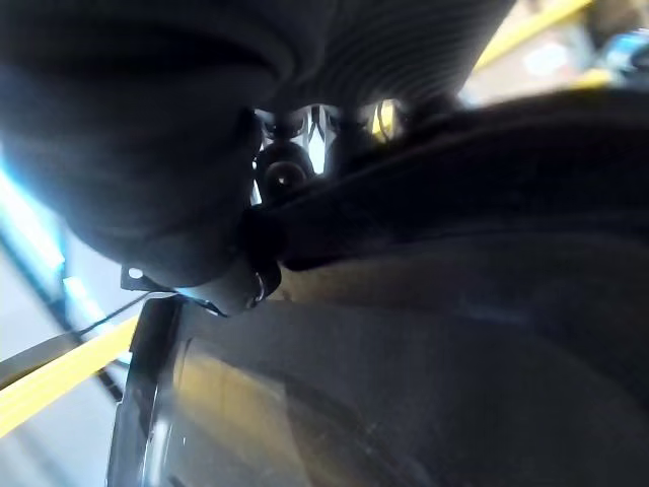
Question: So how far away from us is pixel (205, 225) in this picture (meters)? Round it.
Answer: Roughly 0.07 meters from the viewpoint.

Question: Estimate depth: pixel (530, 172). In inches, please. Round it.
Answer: Estimated at 3 inches.

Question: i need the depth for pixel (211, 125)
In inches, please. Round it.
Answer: That's 2 inches.

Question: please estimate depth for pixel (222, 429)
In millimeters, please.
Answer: Its depth is about 201 millimeters.

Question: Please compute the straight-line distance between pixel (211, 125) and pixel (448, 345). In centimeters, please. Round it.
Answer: Estimated: 10 centimeters.

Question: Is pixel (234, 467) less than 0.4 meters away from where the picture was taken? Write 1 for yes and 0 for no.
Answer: 1

